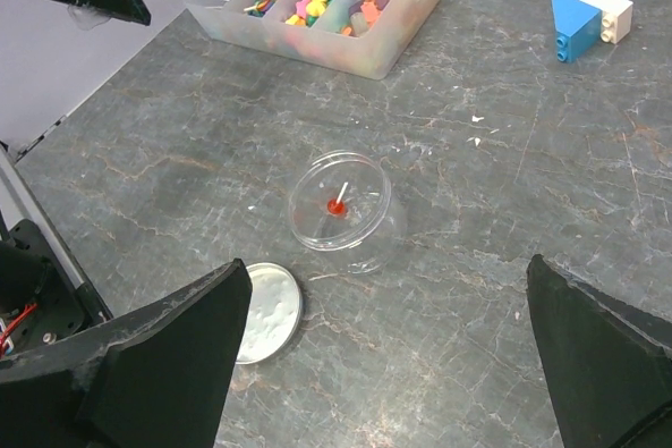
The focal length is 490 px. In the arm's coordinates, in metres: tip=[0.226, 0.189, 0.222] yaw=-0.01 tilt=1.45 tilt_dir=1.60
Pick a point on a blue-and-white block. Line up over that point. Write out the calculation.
Blue-and-white block: at (576, 15)
Spot straight below the gripper: (485, 402)
Gap right in the picture ≈ 0.114 m
Gap up in the picture ≈ 0.302 m
Picture right, in the arm's axes = (cos(yaw), sin(yaw)) = (cos(-0.01), sin(-0.01)) = (1.000, -0.010)
Picture up, in the arm's axes = (-sin(yaw), cos(yaw)) = (0.010, 1.000)
Move = gap right * picture right + gap up * picture up = 0.114 * (1.000, -0.010) + 0.302 * (0.010, 1.000) = (0.117, 0.301) m
Goal = tip + move = (0.226, 0.189) + (0.117, 0.301) = (0.343, 0.490) m
Length of the move = sqrt(0.117^2 + 0.301^2) = 0.323 m
Lined up before moving (within 0.02 m)? 0.323 >= 0.02, so no
